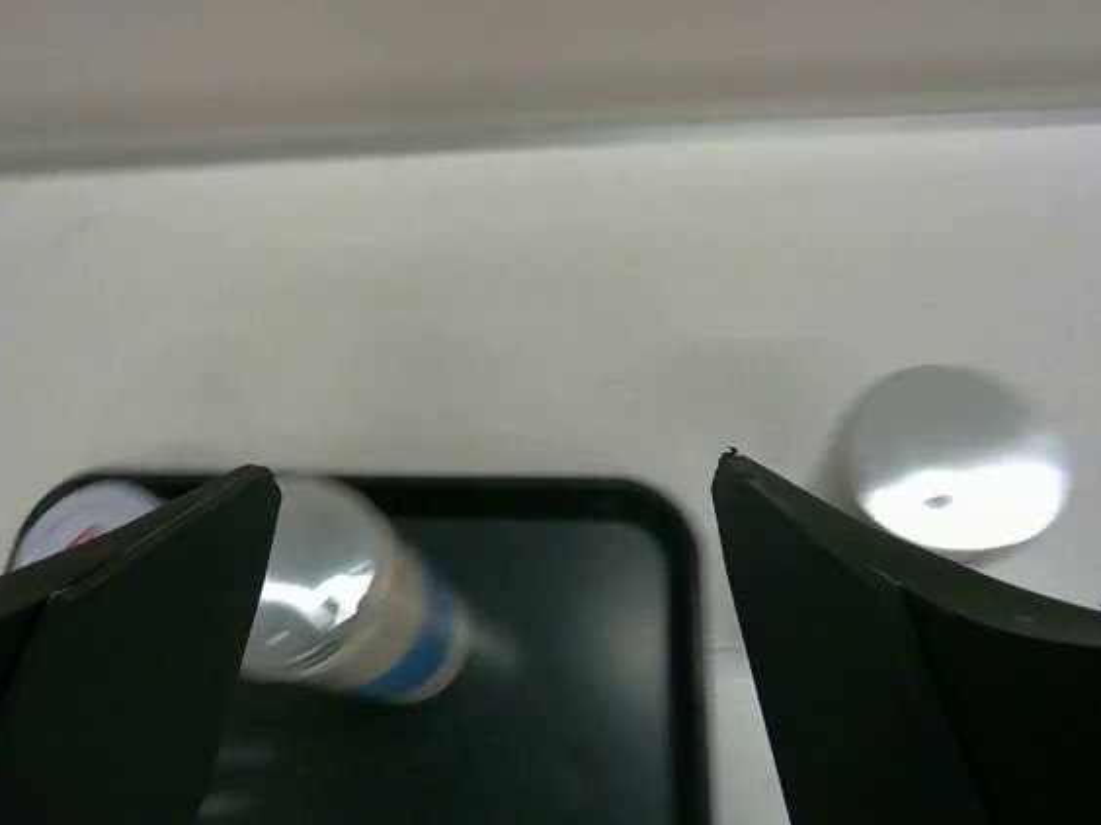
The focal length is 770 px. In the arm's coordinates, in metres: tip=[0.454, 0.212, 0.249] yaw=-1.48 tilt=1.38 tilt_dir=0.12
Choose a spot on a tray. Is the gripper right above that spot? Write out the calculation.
Tray: pixel (569, 728)
Spot straight below the gripper: (584, 660)
Offset right in the picture ~ -0.009 m
Offset up in the picture ~ -0.028 m
Picture right, in the arm's axes = (cos(yaw), sin(yaw)) = (cos(-1.48), sin(-1.48)) = (0.091, -0.996)
Picture up, in the arm's axes = (-sin(yaw), cos(yaw)) = (0.996, 0.091)
Move = offset right * picture right + offset up * picture up = -0.009 * (0.091, -0.996) + (-0.028) * (0.996, 0.091) = (-0.029, 0.006) m
New position = tip + move = (0.454, 0.212) + (-0.029, 0.006) = (0.425, 0.218) m
Distance to move = sqrt((-0.029)**2 + 0.006**2) = 0.030 m
Lined up (within 0.02 m)? 0.030 >= 0.02, so no
